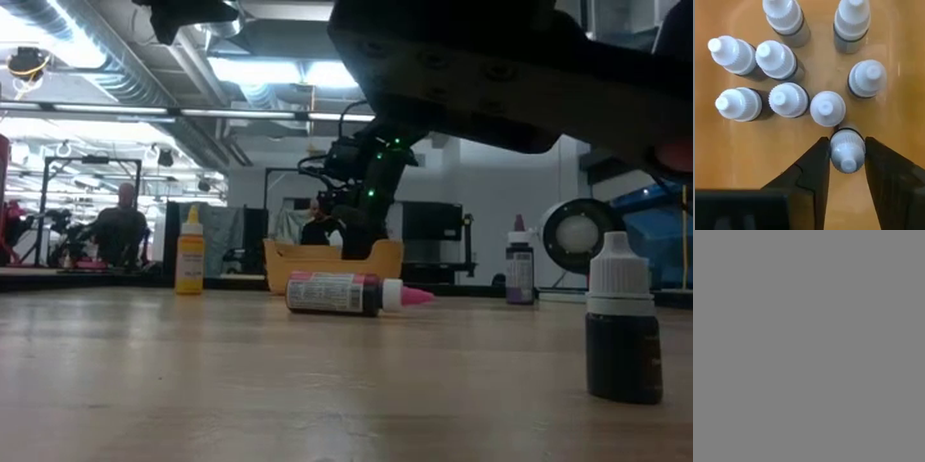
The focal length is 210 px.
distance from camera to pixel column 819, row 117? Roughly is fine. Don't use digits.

Nine centimetres.

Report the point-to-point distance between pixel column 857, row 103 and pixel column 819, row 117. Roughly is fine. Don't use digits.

Four centimetres.

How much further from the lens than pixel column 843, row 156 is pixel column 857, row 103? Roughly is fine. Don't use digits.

Four centimetres.

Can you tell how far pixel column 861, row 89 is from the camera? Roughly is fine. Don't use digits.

Ten centimetres.

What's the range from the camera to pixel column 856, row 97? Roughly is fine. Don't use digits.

Twelve centimetres.

